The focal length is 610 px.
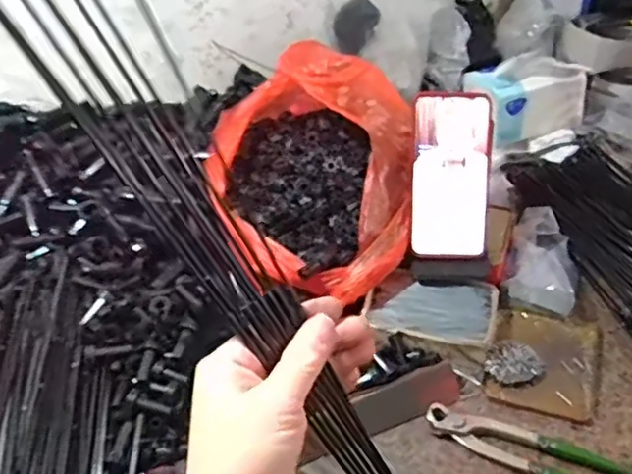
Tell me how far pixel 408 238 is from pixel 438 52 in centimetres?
35.7

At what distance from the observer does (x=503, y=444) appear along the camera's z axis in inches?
20.66

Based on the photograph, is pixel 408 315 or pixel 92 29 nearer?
pixel 408 315

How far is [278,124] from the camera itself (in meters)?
0.717

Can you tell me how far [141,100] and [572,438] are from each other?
673 millimetres

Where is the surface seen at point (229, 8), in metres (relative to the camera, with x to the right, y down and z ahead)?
(-0.115, -0.308, 0.838)

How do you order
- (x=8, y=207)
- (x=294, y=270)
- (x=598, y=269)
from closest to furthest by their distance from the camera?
1. (x=294, y=270)
2. (x=598, y=269)
3. (x=8, y=207)

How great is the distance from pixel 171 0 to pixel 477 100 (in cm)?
44.6

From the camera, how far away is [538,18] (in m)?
0.859

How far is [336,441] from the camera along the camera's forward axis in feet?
1.132

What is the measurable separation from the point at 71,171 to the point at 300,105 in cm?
29.5

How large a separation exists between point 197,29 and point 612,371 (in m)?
0.663

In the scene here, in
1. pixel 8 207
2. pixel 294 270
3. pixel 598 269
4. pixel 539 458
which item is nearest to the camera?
pixel 539 458

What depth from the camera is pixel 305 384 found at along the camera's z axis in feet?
0.992

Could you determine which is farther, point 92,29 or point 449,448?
point 92,29

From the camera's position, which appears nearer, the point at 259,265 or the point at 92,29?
the point at 259,265

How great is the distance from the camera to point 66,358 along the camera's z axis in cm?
56.5

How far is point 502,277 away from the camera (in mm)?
642

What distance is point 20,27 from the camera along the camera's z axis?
2.520 feet

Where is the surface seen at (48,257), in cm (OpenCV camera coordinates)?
(-28.5, 2.2, 68.2)

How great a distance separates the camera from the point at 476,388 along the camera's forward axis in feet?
1.872

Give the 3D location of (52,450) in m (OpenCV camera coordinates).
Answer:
(-0.210, 0.172, 0.509)

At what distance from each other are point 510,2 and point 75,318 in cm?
71.0
